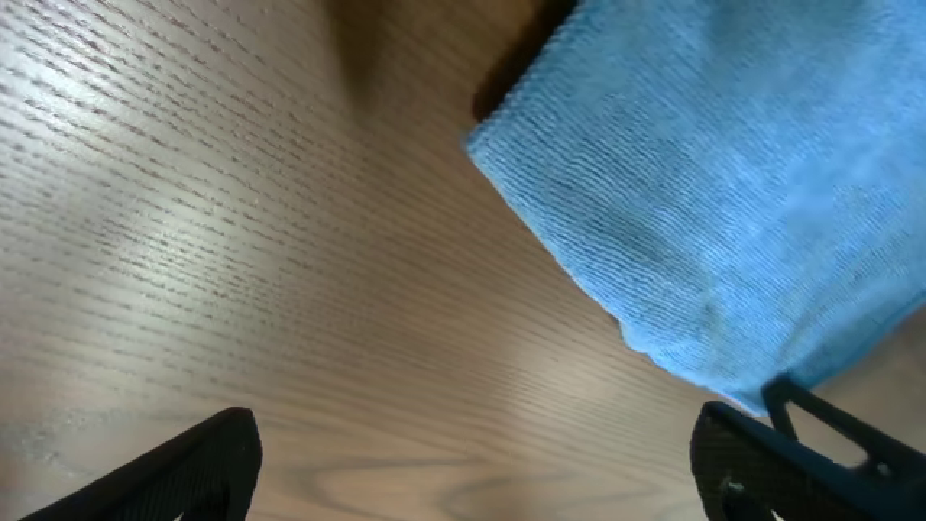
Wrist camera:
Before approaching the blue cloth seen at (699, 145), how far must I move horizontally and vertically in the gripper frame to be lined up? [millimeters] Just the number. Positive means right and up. (84, 36)
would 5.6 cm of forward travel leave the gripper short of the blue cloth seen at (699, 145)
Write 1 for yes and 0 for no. 1
